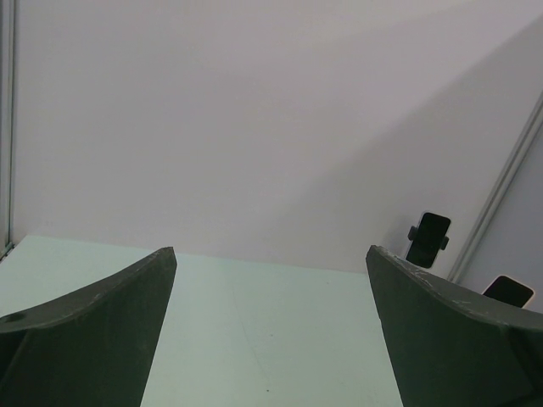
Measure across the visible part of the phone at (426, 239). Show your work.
Real size ≈ 9.7 cm
Edges: (409, 233), (446, 246)
Size in the image = √((446 − 409)² + (246 − 233)²) = 39 px
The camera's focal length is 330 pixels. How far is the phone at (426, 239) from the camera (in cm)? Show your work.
Distance from the camera = focal length × real size ÷ size in the image = 330 × 9.7 ÷ 39 = 82.1 cm
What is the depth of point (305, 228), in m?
0.834
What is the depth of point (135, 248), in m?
0.729
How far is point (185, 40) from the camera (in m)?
0.615
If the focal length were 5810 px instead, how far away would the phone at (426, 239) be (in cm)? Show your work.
Distance from the camera = focal length × real size ÷ size in the image = 5810 × 9.7 ÷ 39 = 1445.1 cm
